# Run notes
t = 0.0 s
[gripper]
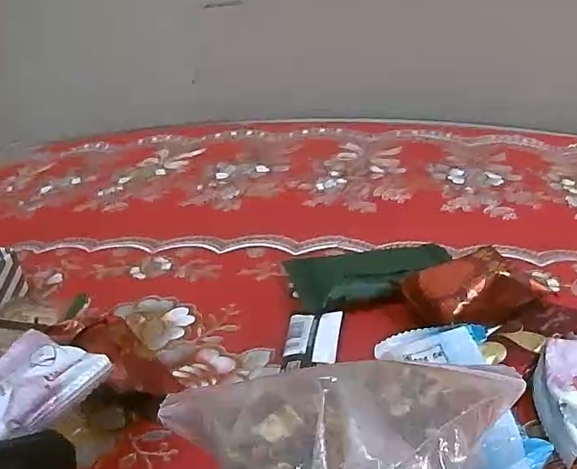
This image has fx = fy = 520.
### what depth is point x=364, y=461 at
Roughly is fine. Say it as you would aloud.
Ninety-five millimetres.

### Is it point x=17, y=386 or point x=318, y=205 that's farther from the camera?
Point x=318, y=205.

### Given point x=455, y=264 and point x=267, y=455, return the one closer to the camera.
Point x=267, y=455.

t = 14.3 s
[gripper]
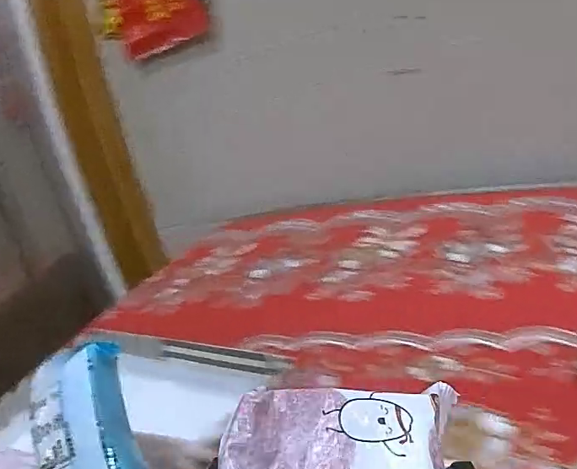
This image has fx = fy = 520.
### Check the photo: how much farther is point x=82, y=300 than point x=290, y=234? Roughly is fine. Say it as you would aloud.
One hundred fifty-seven millimetres.

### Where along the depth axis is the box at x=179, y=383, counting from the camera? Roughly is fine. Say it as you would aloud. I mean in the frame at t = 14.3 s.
Three hundred fifty-six millimetres.

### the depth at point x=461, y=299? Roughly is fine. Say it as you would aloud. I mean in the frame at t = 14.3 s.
Three hundred sixty-seven millimetres.

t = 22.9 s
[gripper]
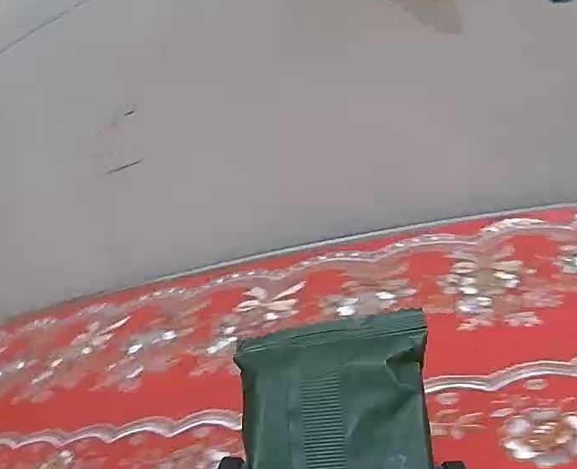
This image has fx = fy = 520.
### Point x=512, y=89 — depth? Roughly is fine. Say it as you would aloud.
Five hundred thirty-five millimetres.

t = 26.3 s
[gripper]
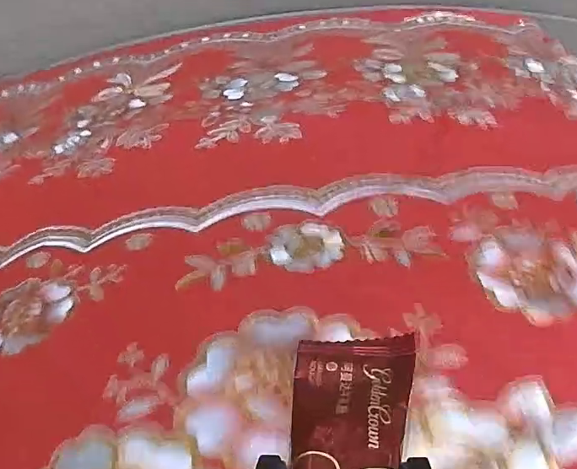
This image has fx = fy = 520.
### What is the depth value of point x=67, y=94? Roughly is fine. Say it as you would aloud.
Three hundred ninety-one millimetres.

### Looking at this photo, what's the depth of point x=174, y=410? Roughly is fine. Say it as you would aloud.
One hundred forty-six millimetres.

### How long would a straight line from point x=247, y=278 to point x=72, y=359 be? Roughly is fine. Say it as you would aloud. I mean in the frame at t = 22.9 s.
Two hundred eight millimetres.

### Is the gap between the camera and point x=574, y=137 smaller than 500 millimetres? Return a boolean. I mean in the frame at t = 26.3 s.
True

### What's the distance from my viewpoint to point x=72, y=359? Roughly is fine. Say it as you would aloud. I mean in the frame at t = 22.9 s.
Four hundred ninety millimetres.

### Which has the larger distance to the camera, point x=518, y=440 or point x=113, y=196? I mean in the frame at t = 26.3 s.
Point x=113, y=196.

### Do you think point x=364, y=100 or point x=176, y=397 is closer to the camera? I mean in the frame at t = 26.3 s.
Point x=176, y=397.

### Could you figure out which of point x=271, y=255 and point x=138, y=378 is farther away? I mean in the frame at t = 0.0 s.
Point x=271, y=255.

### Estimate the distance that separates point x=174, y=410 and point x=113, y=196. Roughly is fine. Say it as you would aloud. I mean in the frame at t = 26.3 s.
One hundred thirty-five millimetres.

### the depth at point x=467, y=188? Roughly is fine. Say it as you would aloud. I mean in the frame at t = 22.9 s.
Five hundred seventy-eight millimetres.

